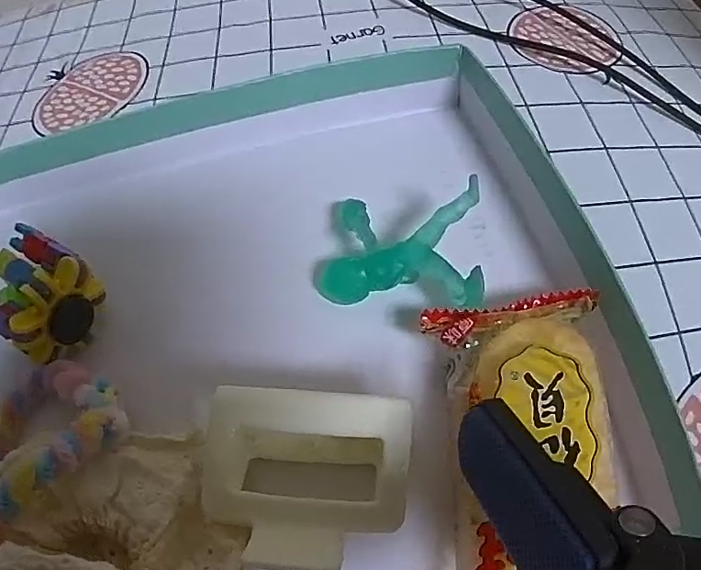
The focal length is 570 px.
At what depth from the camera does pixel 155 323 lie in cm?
18.6

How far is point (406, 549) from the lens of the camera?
14.7 centimetres

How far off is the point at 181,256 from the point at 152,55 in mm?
145

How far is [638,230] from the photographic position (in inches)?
8.02

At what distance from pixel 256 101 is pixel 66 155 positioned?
83 mm

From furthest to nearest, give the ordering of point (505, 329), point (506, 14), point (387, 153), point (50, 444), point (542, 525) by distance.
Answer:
point (506, 14)
point (387, 153)
point (505, 329)
point (50, 444)
point (542, 525)

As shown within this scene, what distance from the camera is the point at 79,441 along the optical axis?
12.8 centimetres

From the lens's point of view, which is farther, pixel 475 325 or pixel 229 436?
pixel 475 325

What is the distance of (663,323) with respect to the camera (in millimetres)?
183

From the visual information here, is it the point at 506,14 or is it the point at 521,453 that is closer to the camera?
the point at 521,453

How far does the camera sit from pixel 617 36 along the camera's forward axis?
0.270 m

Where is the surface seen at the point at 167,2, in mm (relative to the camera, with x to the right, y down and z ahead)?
(-107, -175, 305)

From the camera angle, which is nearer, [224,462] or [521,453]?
[521,453]

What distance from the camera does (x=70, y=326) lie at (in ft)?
0.538

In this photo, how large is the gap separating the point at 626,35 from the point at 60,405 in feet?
1.068

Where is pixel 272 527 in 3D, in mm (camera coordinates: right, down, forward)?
(-17, 59, 128)

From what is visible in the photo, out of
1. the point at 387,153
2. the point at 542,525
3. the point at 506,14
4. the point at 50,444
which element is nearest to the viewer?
the point at 542,525

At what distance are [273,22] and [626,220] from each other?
207 millimetres

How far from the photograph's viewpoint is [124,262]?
0.200 m

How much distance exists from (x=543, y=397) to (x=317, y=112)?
0.146 meters

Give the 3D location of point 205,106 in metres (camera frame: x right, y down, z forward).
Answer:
(-0.056, -0.071, 0.211)

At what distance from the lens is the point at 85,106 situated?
0.256 metres

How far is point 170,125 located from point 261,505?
0.153 meters
